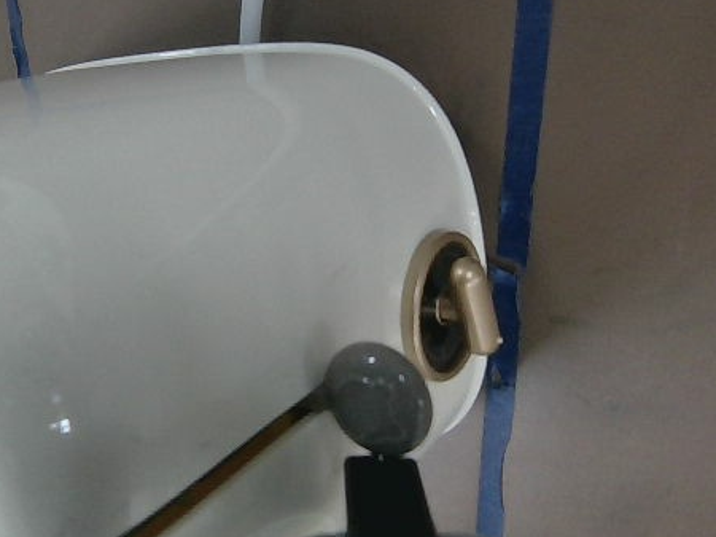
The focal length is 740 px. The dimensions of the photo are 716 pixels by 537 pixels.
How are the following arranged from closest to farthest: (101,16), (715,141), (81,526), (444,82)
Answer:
(81,526) < (715,141) < (444,82) < (101,16)

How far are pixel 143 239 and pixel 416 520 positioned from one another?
0.228 ft

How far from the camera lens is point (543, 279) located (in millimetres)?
223

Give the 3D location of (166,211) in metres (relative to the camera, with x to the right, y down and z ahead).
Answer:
(-0.036, -0.011, 0.138)

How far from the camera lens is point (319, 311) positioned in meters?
0.157

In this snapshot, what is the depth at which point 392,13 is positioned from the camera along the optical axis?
0.719 ft

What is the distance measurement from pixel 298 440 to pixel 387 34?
0.426 ft

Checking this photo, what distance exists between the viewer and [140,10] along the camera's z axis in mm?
277

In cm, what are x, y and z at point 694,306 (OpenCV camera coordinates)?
(9.0, 1.0, 20.1)

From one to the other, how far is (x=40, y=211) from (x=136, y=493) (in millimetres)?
51

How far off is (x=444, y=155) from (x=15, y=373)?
0.124 meters

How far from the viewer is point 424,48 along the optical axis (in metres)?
0.217

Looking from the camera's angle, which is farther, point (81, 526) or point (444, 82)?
point (444, 82)

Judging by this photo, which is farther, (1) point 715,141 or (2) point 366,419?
(1) point 715,141

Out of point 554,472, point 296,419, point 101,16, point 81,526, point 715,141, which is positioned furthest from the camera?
point 101,16

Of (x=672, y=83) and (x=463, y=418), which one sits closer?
(x=672, y=83)

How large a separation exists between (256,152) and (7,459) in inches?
3.05

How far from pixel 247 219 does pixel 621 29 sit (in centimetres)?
10.9

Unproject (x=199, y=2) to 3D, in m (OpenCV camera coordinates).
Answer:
(-0.057, -0.096, 0.260)

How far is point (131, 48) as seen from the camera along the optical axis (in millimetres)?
288

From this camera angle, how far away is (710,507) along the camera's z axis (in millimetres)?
219

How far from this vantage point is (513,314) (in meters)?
0.233

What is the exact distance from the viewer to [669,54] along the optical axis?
0.597 feet
